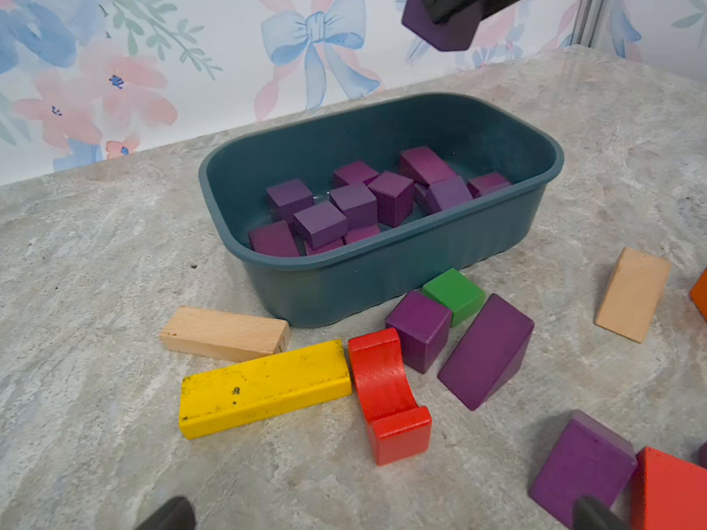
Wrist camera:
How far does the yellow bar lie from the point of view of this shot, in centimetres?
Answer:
About 21 centimetres.
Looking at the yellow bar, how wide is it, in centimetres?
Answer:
3 centimetres or so.
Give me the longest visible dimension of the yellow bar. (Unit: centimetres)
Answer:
I'd put the yellow bar at 9 centimetres.
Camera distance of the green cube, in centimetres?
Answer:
Maybe 26 centimetres.
